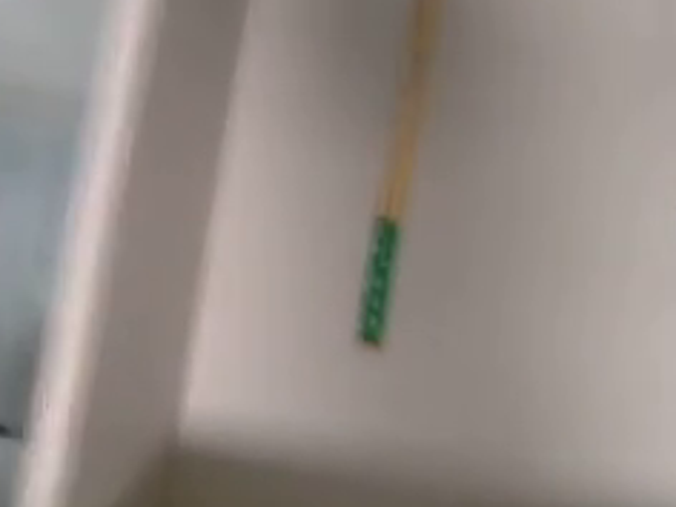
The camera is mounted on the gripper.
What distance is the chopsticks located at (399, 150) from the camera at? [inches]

21.5 in.

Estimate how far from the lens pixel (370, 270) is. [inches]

21.1 in.

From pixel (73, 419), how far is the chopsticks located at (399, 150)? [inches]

9.6 in.

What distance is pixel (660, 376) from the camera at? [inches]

19.9 in.

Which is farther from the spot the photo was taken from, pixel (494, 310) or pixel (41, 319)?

Pixel (41, 319).

